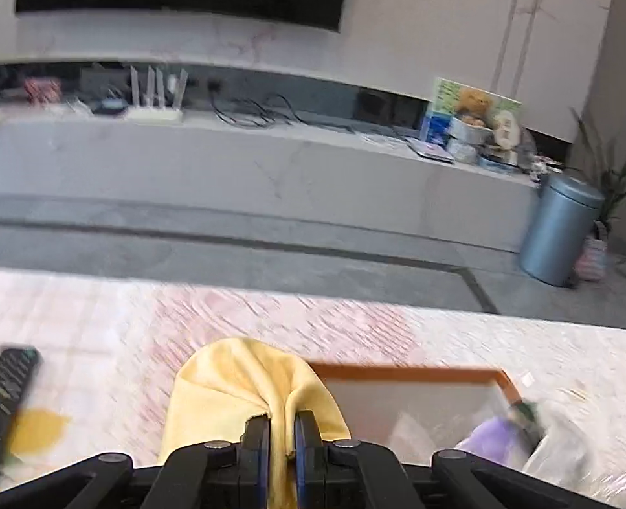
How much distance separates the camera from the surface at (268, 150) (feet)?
5.3 feet
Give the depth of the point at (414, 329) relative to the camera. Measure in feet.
1.8 feet
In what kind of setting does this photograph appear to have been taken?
It appears to have been taken indoors, in a room resembling a living room.
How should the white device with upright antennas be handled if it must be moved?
It should be lifted by its body rather than by its antennas, after any attached cables have been checked.
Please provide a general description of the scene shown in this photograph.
A black gripper holds a yellow cloth above a patterned surface, near a brown-rimmed container and some clear plastic. Beyond it, a long pale ledge against the wall carries a white device with upright antennas, dark cables and assorted items. A blue-grey cylindrical bin and a plant stand at the right.
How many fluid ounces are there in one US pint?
There are 16 US fluid ounces in one US pint.
